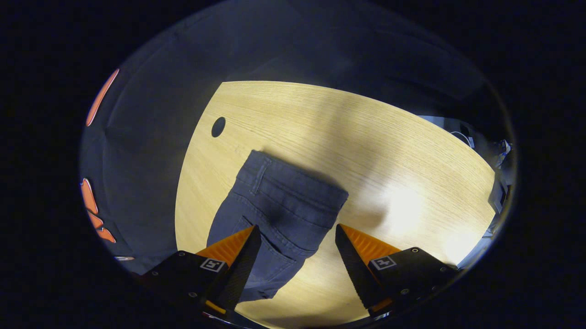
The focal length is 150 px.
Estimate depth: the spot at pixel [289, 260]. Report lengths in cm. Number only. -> 16.4
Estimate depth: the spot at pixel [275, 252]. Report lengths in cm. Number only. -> 17.1
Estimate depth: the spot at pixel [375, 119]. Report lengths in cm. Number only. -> 16.5
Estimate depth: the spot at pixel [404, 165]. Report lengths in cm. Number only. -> 14.2
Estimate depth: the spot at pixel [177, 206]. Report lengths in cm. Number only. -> 37.1
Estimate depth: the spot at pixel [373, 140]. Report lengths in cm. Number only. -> 16.4
